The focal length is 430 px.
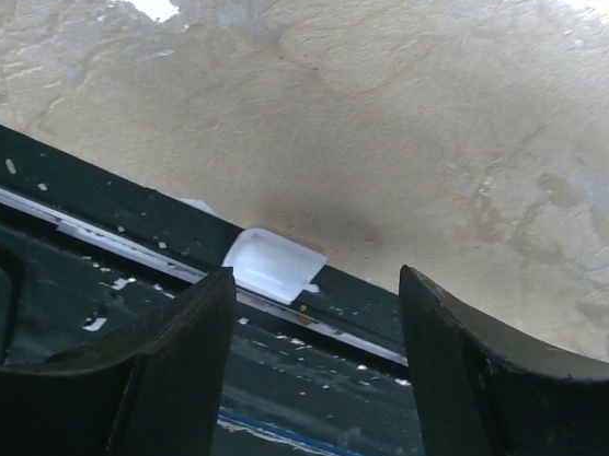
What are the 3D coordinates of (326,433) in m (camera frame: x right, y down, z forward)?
(0.011, 0.105, 0.218)

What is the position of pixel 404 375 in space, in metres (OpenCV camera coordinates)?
(0.047, 0.069, 0.198)

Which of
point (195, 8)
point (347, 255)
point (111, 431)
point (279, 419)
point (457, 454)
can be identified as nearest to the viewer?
point (111, 431)

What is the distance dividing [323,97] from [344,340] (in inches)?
4.49

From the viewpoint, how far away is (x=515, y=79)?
129mm

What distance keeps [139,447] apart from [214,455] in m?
0.179

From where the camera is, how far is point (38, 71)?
0.141 m

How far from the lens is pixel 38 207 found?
0.606ft

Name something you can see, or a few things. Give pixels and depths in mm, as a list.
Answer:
- table [421, 120]: 139 mm
- black rail [93, 273]: 179 mm

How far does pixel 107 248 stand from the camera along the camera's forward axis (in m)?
0.184

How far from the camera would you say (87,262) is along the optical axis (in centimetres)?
17.7

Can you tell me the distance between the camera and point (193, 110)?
0.144 meters

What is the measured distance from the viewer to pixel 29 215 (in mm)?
179

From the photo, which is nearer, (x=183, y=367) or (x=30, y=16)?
(x=183, y=367)

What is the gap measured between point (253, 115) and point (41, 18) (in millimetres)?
70

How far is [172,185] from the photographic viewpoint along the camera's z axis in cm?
15.9

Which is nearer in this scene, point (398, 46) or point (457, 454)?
point (457, 454)

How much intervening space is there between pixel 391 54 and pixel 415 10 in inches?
0.53
